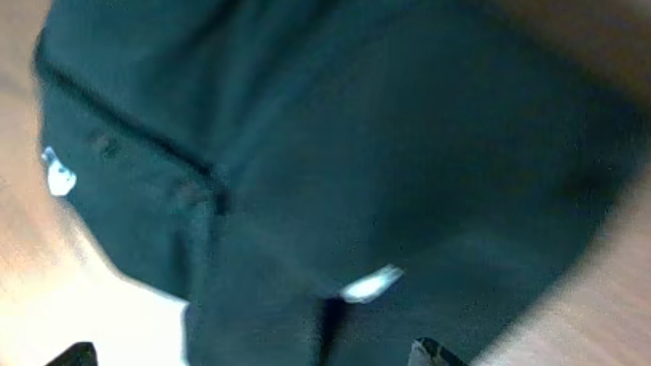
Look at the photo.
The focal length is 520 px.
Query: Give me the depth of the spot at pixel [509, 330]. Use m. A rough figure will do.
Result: Around 0.18 m
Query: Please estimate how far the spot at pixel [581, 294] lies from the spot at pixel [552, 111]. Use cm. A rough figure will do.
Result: Around 8 cm
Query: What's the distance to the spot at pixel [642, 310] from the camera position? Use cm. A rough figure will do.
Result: Around 19 cm
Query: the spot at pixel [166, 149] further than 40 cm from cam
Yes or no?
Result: No
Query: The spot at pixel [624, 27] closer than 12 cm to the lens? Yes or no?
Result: No
